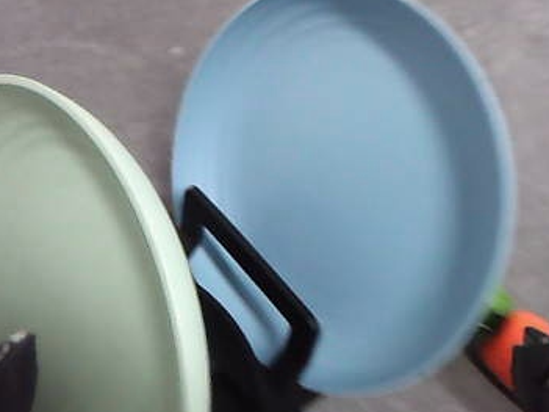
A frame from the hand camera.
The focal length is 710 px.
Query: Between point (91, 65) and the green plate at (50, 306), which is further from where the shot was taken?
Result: Point (91, 65).
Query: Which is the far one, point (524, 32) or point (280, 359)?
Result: Point (524, 32).
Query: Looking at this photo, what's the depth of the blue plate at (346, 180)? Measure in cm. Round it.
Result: Approx. 36 centimetres.
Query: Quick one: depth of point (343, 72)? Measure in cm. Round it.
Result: Approx. 36 centimetres.
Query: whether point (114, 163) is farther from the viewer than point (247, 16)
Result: No.
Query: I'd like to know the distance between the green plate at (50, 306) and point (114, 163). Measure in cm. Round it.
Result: Approx. 9 centimetres.
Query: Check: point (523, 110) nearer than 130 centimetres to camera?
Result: Yes.
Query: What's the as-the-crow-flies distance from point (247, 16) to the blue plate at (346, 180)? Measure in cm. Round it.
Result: Approx. 10 centimetres.
